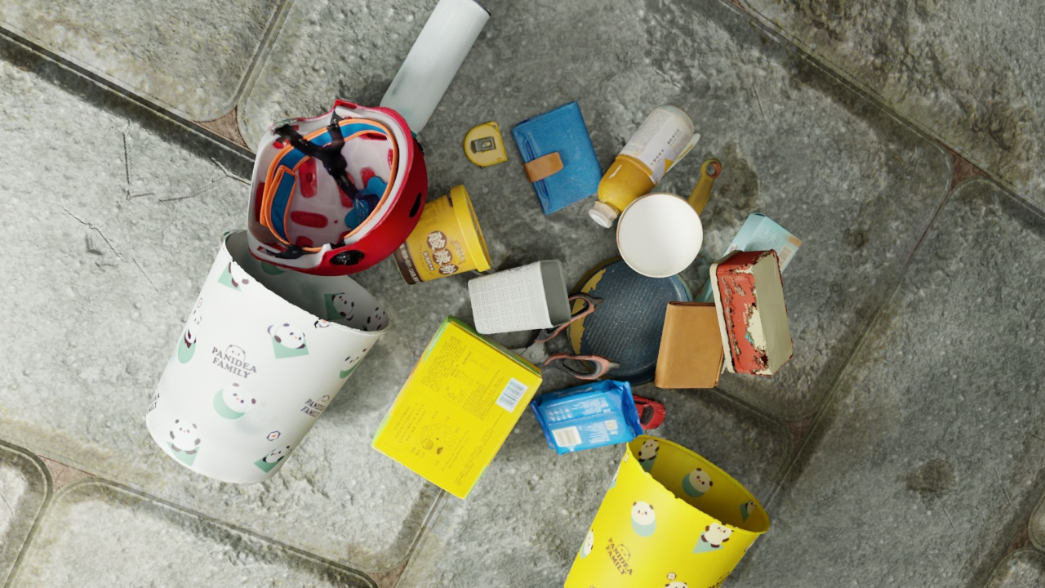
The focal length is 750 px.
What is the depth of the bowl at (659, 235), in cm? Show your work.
Edge pixels: (616, 235), (703, 235)
True size ≈ 11.8 cm
Size in pixels = 703 - 616 = 87 px
Depth = focal length × true size / size in pixels = 750 × 11.8 / 87 = 101.7 cm
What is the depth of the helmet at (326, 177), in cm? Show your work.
Edge pixels: (250, 190), (427, 189)
True size ≈ 21.8 cm
Size in pixels = √((427 - 250)² + (190 - 189)²) = 177 px
Depth = focal length × true size / size in pixels = 750 × 21.8 / 177 = 92.4 cm
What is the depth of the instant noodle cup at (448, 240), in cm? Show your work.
Edge pixels: (394, 257), (481, 228)
True size ≈ 12.2 cm
Size in pixels = √((481 - 394)² + (257 - 228)²) = 92 px
Depth = focal length × true size / size in pixels = 750 × 12.2 / 92 = 99.5 cm
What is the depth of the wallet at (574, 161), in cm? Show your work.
Edge pixels: (541, 113), (576, 201)
True size ≈ 13.2 cm
Size in pixels = √((576 - 541)² + (201 - 113)²) = 95 px
Depth = focal length × true size / size in pixels = 750 × 13.2 / 95 = 104.2 cm
